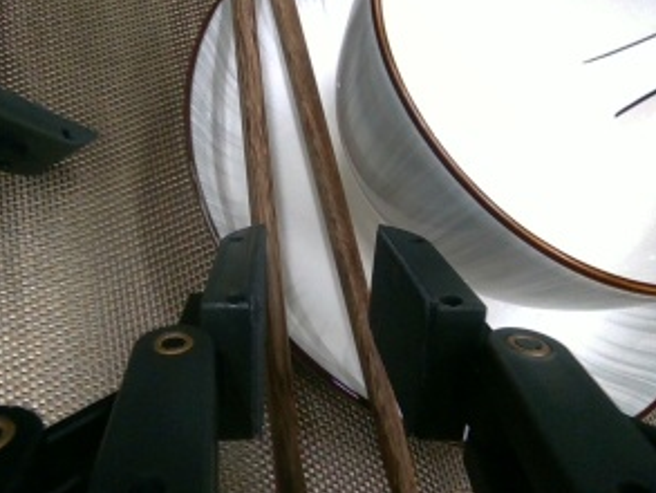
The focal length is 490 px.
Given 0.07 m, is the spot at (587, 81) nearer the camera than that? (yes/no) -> No.
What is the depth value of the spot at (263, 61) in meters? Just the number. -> 0.143
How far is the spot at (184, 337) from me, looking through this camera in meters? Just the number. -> 0.068
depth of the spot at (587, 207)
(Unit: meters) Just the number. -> 0.143
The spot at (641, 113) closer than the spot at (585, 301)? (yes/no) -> No.
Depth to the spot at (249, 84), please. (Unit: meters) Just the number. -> 0.138
